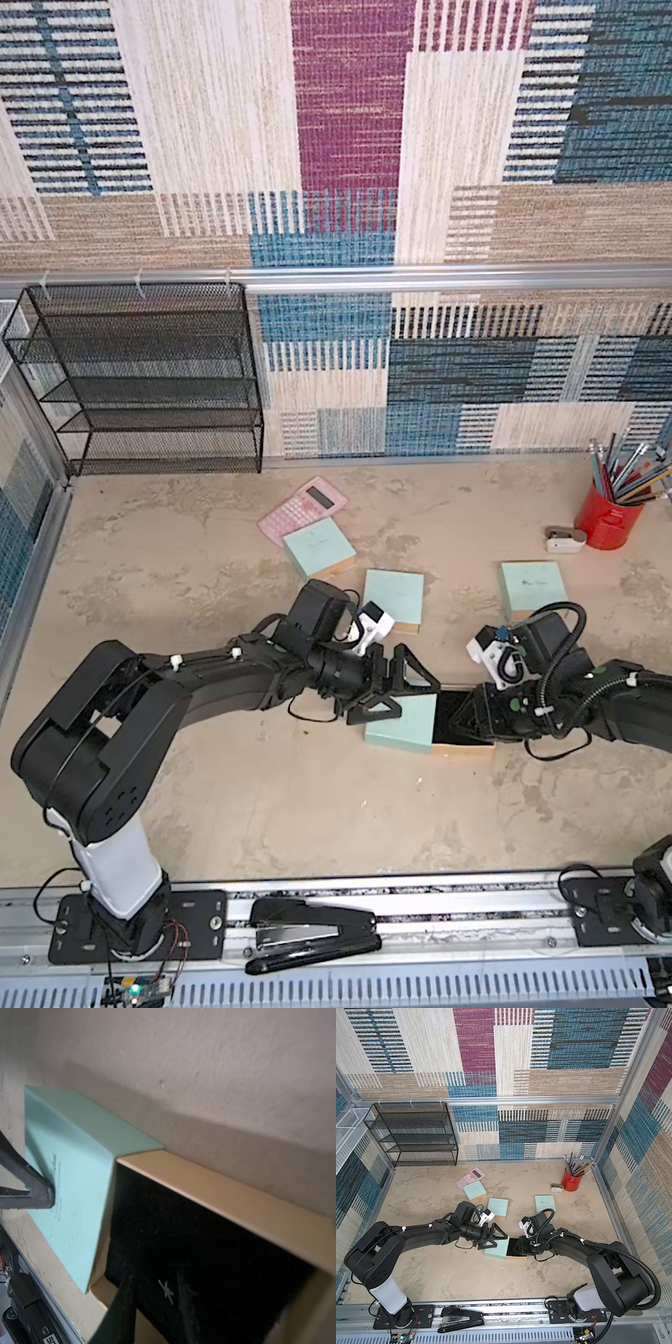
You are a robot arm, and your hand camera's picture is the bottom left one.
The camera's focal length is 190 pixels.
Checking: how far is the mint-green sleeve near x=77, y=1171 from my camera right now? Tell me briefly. From where the picture was taken, the mint-green sleeve near x=77, y=1171 is about 4in away.
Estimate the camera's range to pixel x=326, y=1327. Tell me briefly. From where the picture was taken, pixel x=326, y=1327 is about 3in away.
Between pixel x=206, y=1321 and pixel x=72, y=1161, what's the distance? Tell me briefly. From pixel x=206, y=1321 to pixel x=72, y=1161 it is 3in.
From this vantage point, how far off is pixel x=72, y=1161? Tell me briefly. Along the camera's viewing axis, pixel x=72, y=1161 is 4in out.
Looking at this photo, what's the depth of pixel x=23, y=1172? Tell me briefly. The distance from the camera to pixel x=23, y=1172 is 4in.
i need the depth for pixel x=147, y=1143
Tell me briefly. From the viewpoint of this photo, pixel x=147, y=1143 is 4in away.
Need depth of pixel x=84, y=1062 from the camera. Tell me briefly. From the viewpoint of this photo, pixel x=84, y=1062 is 5in away.
